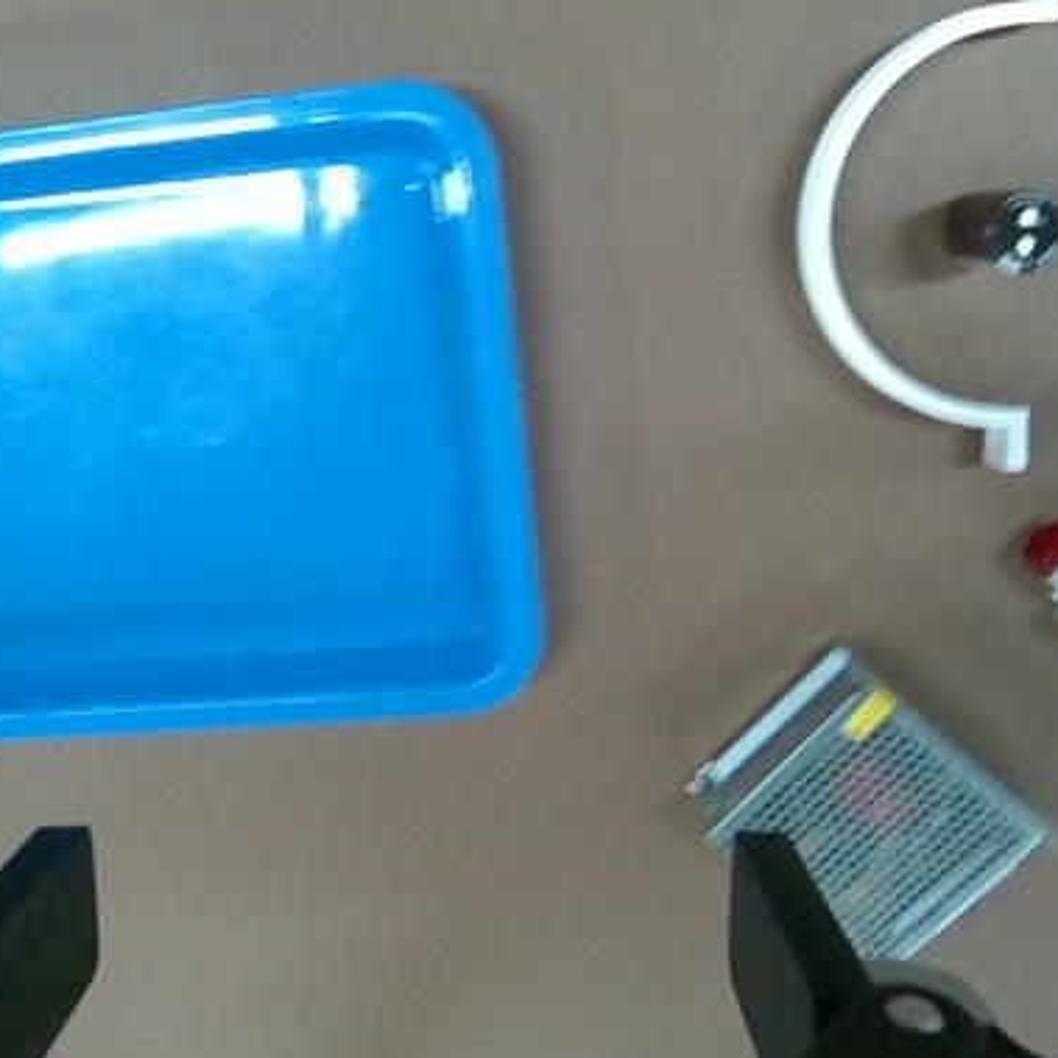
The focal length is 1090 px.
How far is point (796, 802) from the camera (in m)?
0.464
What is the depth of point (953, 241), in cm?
42.6
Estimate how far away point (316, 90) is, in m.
0.410
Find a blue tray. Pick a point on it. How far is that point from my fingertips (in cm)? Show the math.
Where the fingertips would meet: at (412, 890), depth ≈ 16.4 cm
Blue tray: at (132, 400), depth ≈ 48.0 cm
Ahead = object depth - fingertip depth = 48.0 - 16.4 = 31.6 cm
Right of the fingertips ≈ -14.4 cm
Down from the fingertips ≈ -9.8 cm
Total distance = √(ahead² + right² + down²) = √(31.6² + (-14.4)² + (-9.8)²) = 36.1 cm
